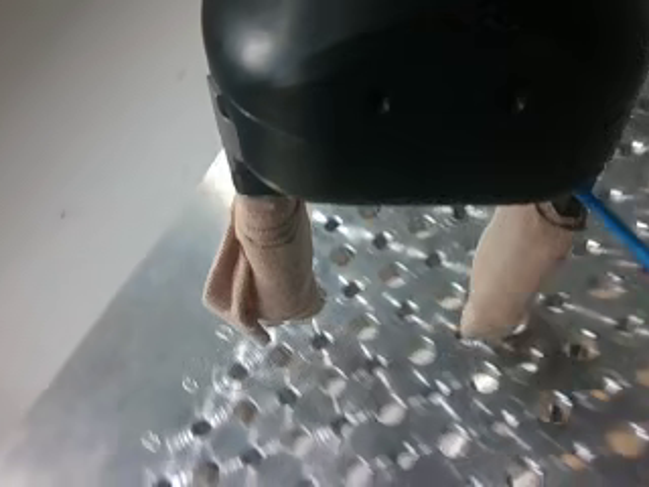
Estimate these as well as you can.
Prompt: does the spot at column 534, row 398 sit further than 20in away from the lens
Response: Nope

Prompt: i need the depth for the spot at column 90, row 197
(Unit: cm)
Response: 128.2cm

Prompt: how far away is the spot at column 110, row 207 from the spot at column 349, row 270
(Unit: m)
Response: 1.136m

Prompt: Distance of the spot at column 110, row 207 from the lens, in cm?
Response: 125.2cm

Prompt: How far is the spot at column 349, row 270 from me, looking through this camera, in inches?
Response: 8.1in

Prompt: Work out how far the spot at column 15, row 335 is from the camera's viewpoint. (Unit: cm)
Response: 115.4cm

